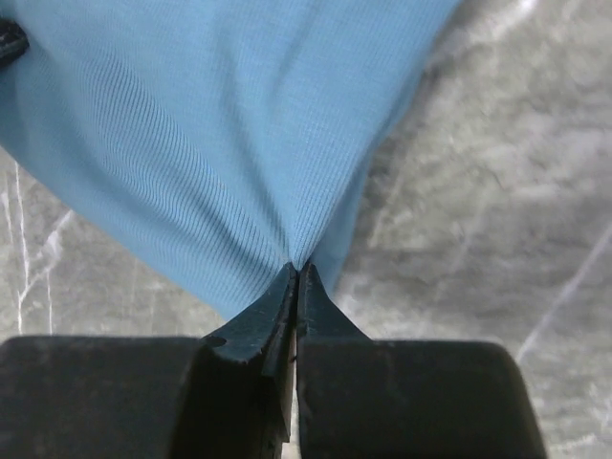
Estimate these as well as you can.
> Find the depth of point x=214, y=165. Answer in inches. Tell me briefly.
In camera coordinates, point x=214, y=165 has a depth of 7 inches.
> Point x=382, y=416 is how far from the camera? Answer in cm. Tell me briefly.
The distance from the camera to point x=382, y=416 is 3 centimetres.
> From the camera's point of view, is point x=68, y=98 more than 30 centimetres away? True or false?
False.
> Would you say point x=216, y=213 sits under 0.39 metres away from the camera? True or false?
True.
